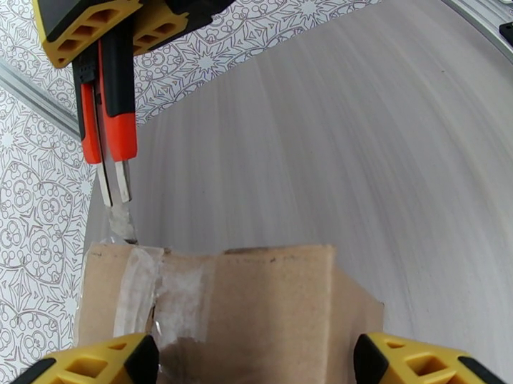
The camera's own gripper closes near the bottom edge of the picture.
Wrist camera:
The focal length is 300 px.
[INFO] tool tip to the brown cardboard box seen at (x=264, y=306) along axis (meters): 0.007
